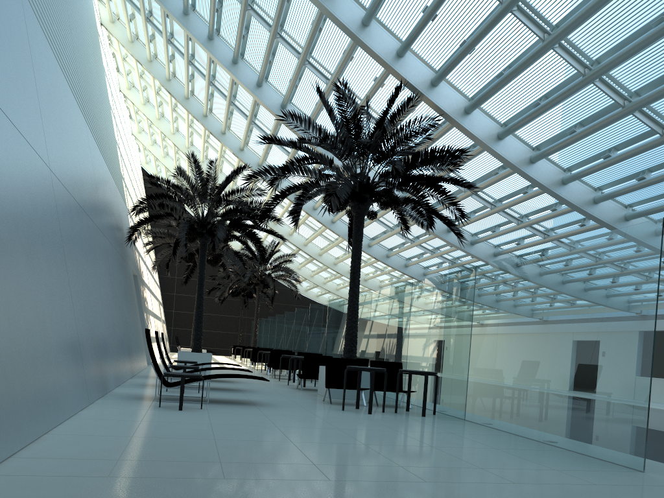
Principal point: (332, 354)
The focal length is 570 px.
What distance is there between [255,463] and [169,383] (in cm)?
525

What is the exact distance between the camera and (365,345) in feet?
49.7

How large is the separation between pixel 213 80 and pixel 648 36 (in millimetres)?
15610

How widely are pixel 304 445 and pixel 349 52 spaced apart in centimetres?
1074

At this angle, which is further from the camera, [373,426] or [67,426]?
[373,426]

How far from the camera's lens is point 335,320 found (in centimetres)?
1784

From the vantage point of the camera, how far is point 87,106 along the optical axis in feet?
43.7

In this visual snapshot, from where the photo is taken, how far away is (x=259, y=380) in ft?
52.7

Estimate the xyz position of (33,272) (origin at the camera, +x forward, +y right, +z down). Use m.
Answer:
(6.00, -3.17, -0.87)

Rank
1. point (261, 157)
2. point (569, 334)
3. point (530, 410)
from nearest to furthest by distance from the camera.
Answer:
1. point (569, 334)
2. point (530, 410)
3. point (261, 157)

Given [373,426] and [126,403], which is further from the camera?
[126,403]

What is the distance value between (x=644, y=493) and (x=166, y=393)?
26.1 feet

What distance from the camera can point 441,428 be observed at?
8.29 metres

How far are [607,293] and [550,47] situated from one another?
5.62 m

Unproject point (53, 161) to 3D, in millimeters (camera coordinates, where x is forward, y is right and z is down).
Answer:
(8061, -3971, -2753)

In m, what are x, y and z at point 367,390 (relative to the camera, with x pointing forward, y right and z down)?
(12.21, 0.78, 0.79)

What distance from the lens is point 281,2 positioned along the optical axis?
13146 millimetres

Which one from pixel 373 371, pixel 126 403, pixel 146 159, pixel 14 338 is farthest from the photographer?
pixel 146 159

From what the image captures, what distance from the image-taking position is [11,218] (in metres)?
5.51

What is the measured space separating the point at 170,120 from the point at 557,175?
2152 cm

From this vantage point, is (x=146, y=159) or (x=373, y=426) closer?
(x=373, y=426)

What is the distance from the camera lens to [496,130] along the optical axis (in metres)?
12.8

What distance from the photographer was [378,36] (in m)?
12.1
